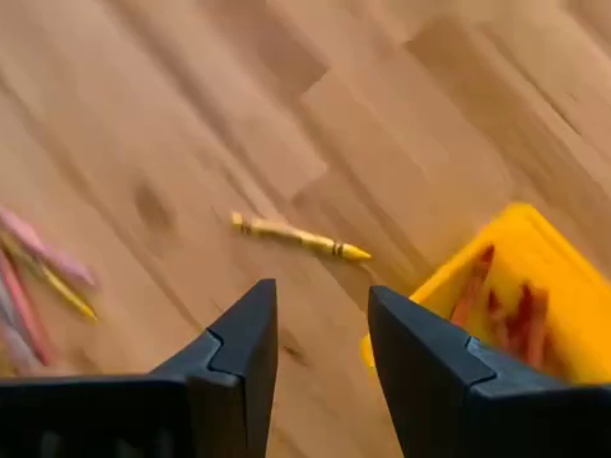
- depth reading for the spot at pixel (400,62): 27.1 cm.
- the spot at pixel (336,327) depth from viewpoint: 26.8 cm.
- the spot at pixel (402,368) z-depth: 8.3 cm.
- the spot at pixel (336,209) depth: 27.1 cm.
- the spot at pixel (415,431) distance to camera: 7.8 cm.
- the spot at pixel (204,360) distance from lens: 6.4 cm.
